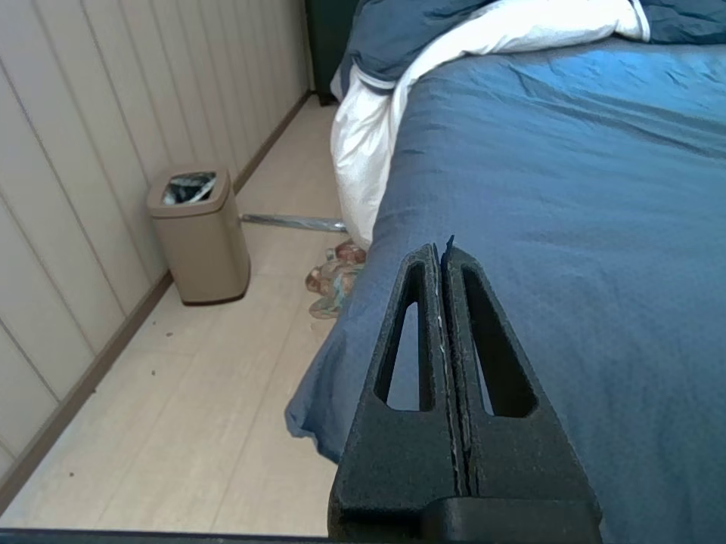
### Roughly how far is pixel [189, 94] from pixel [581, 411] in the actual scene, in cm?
approx. 127.5 centimeters

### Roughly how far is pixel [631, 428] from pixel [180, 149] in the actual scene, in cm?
approx. 123.8 centimeters

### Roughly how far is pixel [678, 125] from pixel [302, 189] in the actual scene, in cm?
approx. 118.1 centimeters

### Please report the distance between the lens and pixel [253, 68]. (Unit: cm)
approx. 166.0 centimeters

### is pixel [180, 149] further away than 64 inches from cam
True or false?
false

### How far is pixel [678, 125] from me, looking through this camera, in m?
approx. 0.602 meters

